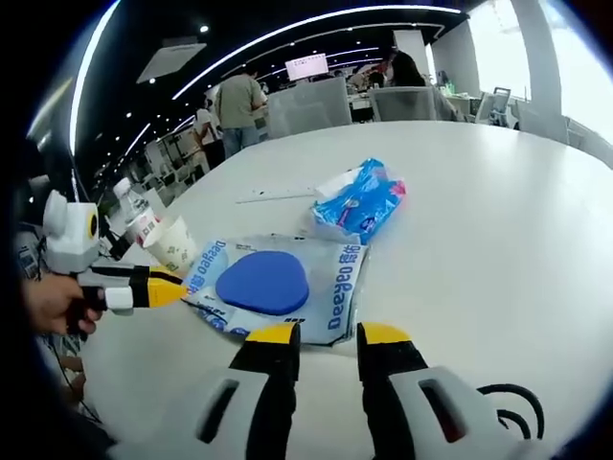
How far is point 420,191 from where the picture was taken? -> Around 0.291 meters.
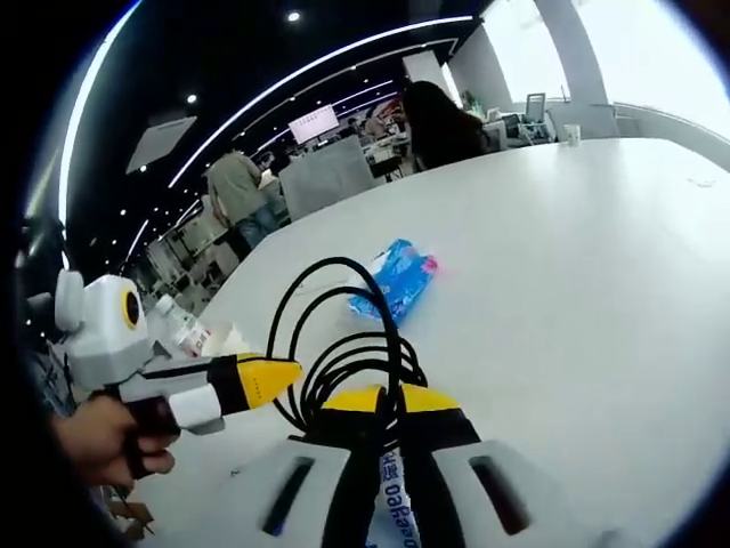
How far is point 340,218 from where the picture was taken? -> Around 0.792 meters.
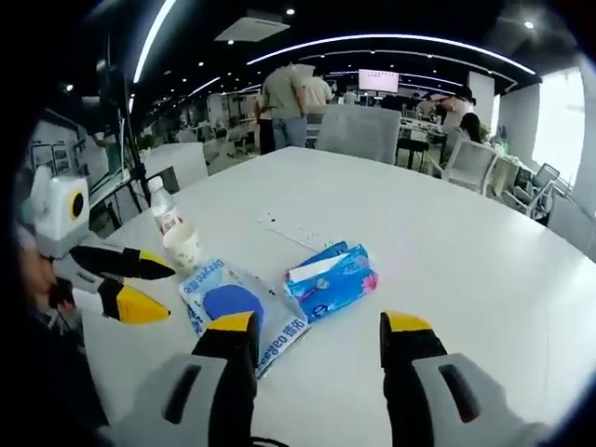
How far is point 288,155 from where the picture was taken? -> Around 0.949 meters.
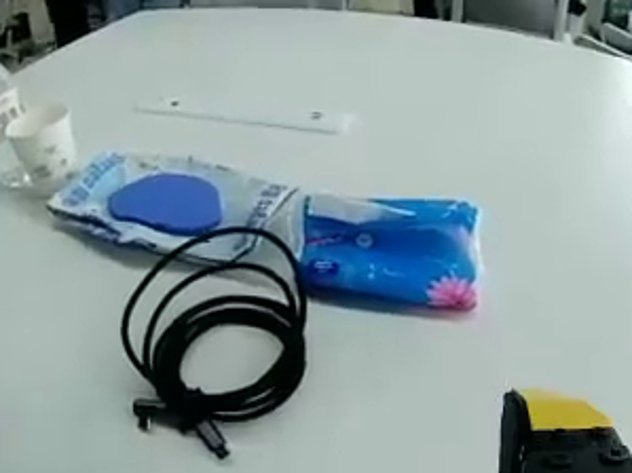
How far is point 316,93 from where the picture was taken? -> Around 0.608 meters.
